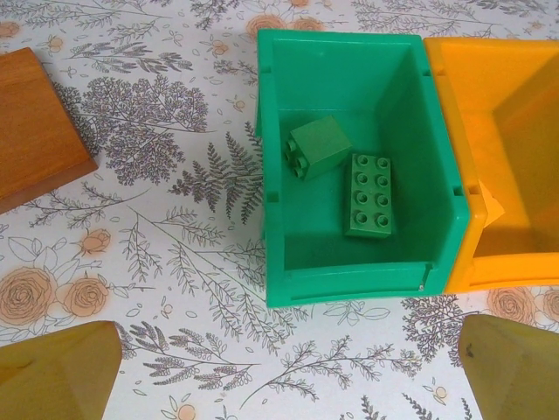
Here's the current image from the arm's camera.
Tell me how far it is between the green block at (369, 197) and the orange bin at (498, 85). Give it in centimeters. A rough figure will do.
15

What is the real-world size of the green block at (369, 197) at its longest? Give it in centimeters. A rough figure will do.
7

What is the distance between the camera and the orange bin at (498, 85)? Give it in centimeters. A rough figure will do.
29

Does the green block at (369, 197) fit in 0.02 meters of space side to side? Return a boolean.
false

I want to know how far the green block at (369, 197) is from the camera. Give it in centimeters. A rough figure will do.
26

